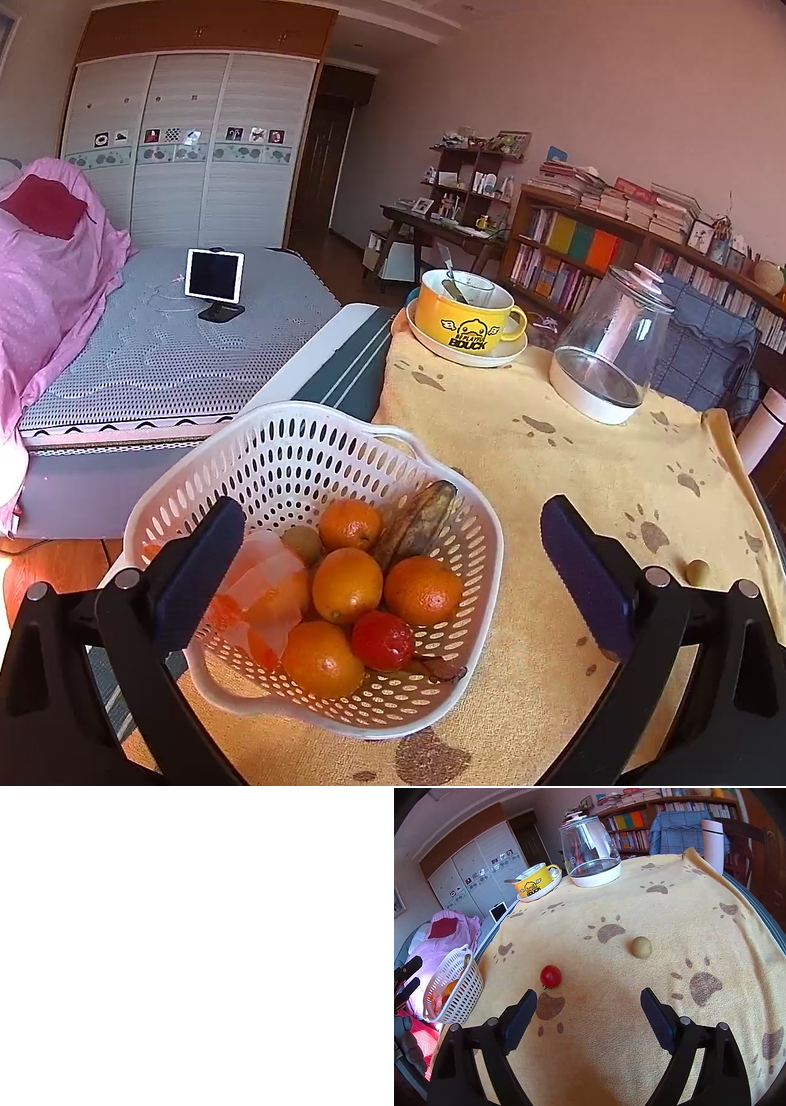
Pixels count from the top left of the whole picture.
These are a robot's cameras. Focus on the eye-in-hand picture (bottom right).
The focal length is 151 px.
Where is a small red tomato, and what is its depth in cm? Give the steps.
Pixel: (551, 976)
Edges: (550, 964), (550, 989)
Apparent size = 989 - 964 = 25 px
Actual size ≈ 3.1 cm
Distance = focal length × actual size / apparent size = 151 × 3.1 / 25 = 18.7 cm
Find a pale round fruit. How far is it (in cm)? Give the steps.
Pixel: (642, 947)
Edges: (640, 936), (640, 959)
Apparent size = 959 - 936 = 23 px
Actual size ≈ 2.7 cm
Distance = focal length × actual size / apparent size = 151 × 2.7 / 23 = 17.7 cm
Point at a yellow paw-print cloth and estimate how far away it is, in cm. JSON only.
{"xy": [639, 905], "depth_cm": 25.3}
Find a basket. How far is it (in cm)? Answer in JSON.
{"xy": [465, 986], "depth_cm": 18.4}
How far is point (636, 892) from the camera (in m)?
0.284
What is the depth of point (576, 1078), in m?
0.107
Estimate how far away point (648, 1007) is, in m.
0.093
